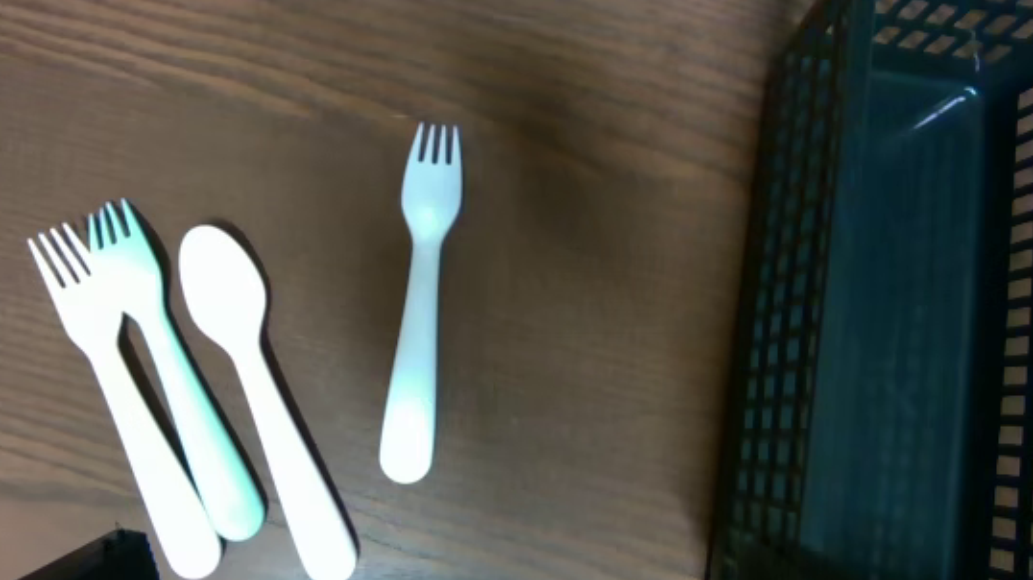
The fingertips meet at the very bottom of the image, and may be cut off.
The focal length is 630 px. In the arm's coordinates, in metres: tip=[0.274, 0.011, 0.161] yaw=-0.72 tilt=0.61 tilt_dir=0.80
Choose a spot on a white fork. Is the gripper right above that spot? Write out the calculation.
White fork: at (434, 164)
Going straight down, the gripper lands at: (421, 485)
Gap right in the image: about 0.004 m
Gap up in the image: about 0.141 m
Image right, in the arm's axes = (cos(yaw), sin(yaw)) = (cos(-0.72), sin(-0.72)) = (0.752, -0.659)
Image up, in the arm's axes = (-sin(yaw), cos(yaw)) = (0.659, 0.752)
Move = gap right * image right + gap up * image up = 0.004 * (0.752, -0.659) + 0.141 * (0.659, 0.752) = (0.096, 0.103) m
Goal = tip + move = (0.274, 0.011) + (0.096, 0.103) = (0.370, 0.114) m
Distance to move = sqrt(0.096^2 + 0.103^2) = 0.141 m
Lined up (within 0.02 m)? 0.141 >= 0.02, so no
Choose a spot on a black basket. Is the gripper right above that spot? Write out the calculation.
Black basket: at (886, 450)
Going straight down, the gripper lands at: (421, 485)
Gap right in the image: about 0.201 m
Gap up in the image: about 0.015 m
Image right, in the arm's axes = (cos(yaw), sin(yaw)) = (cos(-0.72), sin(-0.72)) = (0.752, -0.659)
Image up, in the arm's axes = (-sin(yaw), cos(yaw)) = (0.659, 0.752)
Move = gap right * image right + gap up * image up = 0.201 * (0.752, -0.659) + 0.015 * (0.659, 0.752) = (0.161, -0.121) m
Goal = tip + move = (0.274, 0.011) + (0.161, -0.121) = (0.435, -0.110) m
Distance to move = sqrt(0.161^2 + (-0.121)^2) = 0.201 m
Lined up (within 0.02 m)? 0.201 >= 0.02, so no
